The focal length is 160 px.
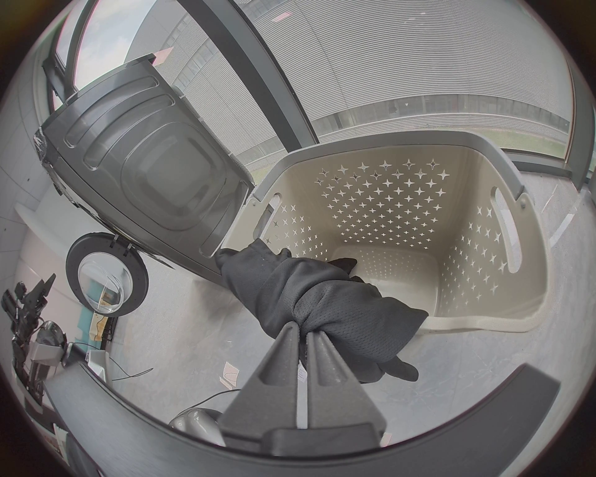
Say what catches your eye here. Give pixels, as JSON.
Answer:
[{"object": "dark garment", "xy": [323, 305]}]

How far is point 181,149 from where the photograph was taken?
351 mm

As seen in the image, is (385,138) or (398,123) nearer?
(385,138)

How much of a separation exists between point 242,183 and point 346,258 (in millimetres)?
447

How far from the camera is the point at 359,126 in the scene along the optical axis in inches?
21.56

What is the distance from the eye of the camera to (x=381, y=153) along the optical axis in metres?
0.235

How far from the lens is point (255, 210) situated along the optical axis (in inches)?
11.26

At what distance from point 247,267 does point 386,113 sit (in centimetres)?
69.5

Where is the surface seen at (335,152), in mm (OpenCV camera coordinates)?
(68, -157, 272)

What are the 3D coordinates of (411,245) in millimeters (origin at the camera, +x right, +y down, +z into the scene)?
(320, 20, 398)

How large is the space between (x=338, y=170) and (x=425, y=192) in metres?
0.174

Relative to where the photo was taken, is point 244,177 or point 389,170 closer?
point 389,170

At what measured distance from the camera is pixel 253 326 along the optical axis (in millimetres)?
534

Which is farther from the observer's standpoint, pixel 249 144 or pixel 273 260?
pixel 249 144

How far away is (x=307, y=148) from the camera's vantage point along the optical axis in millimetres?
285

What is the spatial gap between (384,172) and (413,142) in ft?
0.247

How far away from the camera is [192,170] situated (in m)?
0.386

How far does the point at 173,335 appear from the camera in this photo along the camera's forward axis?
0.708 metres
